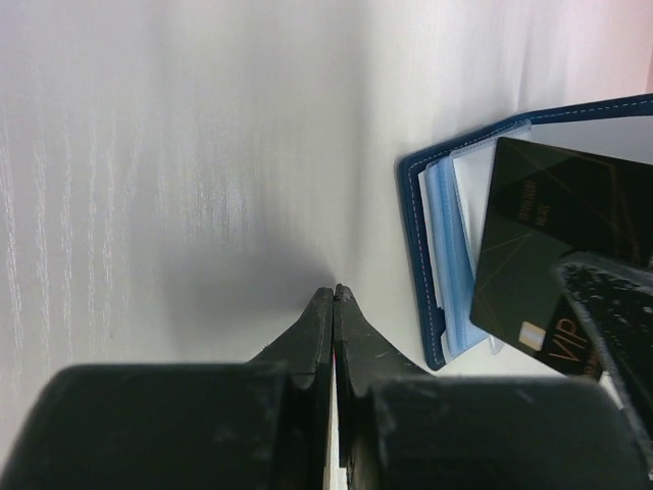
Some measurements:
- distance point x=104, y=346 and point x=88, y=185
In inches, please.
= 1.8
- From point x=131, y=53, how far is point x=413, y=239? In inches, please.
= 4.6
- How far is point x=4, y=165 away from point x=485, y=359? In inches, please.
= 8.6
- Is point x=485, y=359 further away from the camera than point x=131, y=53?
= Yes.
- Give me the range from the camera to point x=104, y=346. In inches, please.
= 4.4
- If you measured from the camera, would point x=4, y=165 or point x=413, y=239 be closer?
= point x=4, y=165
- what depth is point x=88, y=185 at
In inches, please.
= 4.0
